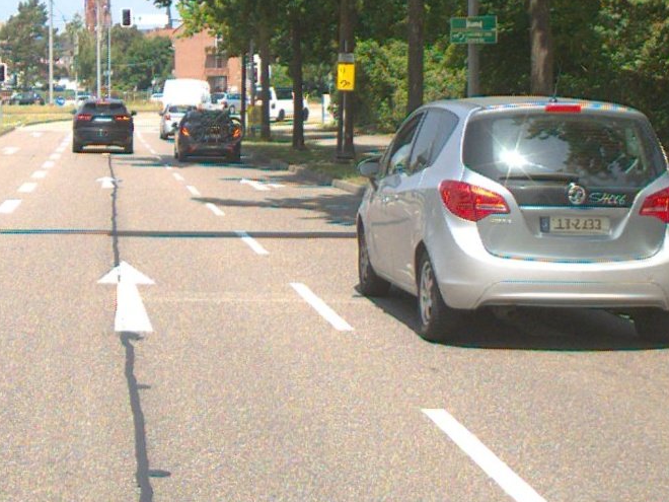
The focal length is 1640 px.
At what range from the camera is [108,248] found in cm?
1724

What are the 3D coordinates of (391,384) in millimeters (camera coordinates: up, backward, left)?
(-703, -9266, -313)

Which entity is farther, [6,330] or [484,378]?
[6,330]

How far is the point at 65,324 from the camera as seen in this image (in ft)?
37.4

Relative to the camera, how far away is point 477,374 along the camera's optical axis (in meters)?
9.67

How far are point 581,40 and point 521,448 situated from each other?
35269mm

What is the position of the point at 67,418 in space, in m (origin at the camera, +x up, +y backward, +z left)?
(-0.78, -8.06, 1.31)

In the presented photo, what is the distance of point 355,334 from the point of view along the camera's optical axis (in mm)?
11288

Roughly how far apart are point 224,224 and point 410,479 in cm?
1426

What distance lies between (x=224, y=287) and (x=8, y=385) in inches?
202

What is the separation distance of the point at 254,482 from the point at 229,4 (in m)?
55.8

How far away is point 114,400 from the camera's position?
854 centimetres

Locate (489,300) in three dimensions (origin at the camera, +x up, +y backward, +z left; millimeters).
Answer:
(-278, -10100, -927)

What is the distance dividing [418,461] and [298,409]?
1215 millimetres

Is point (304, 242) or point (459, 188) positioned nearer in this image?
point (459, 188)

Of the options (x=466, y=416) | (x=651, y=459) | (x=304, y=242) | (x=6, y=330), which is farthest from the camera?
(x=304, y=242)

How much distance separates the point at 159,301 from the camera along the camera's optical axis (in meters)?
12.6

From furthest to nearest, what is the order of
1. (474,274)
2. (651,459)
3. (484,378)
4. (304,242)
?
(304,242), (474,274), (484,378), (651,459)

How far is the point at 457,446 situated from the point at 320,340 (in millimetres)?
3247

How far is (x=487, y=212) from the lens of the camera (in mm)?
10130

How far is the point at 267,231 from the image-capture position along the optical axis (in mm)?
19909

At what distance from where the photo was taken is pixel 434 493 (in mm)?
6729
